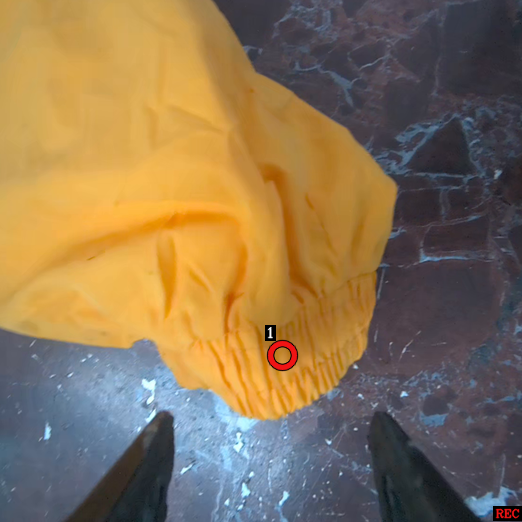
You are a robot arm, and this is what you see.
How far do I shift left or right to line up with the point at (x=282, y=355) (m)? About 0.008 m right, I think.
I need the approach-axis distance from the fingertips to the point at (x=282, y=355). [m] The point at (x=282, y=355) is 0.042 m ahead.
